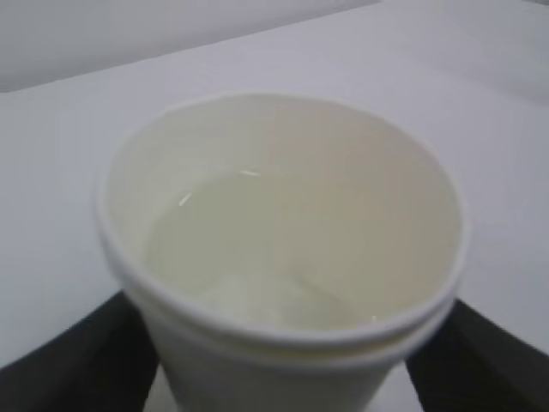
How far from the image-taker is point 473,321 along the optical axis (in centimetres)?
8.9

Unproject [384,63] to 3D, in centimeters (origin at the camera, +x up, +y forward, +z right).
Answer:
(12.1, 39.7, 10.3)

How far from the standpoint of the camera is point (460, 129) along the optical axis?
298 millimetres

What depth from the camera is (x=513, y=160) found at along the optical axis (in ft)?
0.882

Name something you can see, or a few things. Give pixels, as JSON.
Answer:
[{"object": "cup wall", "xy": [280, 382]}]

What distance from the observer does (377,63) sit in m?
0.393

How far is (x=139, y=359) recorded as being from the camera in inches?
4.01

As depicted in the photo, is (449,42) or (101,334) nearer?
(101,334)

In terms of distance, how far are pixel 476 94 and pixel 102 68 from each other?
31.3 cm

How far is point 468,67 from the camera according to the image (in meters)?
0.402

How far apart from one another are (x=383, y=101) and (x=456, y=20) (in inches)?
11.74

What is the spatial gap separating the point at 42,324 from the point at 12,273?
0.032 meters

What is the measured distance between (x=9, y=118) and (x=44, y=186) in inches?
3.35

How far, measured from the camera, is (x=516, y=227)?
0.705 feet

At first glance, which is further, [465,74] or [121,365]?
[465,74]

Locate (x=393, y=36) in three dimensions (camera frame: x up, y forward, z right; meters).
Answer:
(0.171, 0.466, 0.130)

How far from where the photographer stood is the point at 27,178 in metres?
0.221

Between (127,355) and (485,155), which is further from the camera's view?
(485,155)
